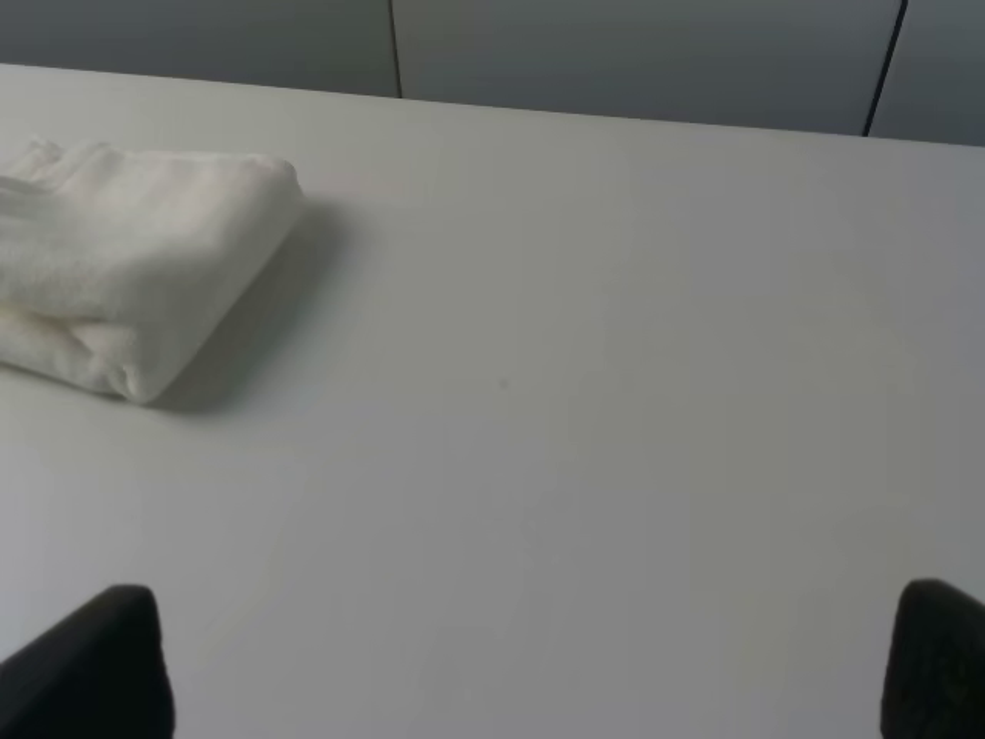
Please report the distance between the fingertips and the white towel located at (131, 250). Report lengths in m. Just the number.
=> 0.421
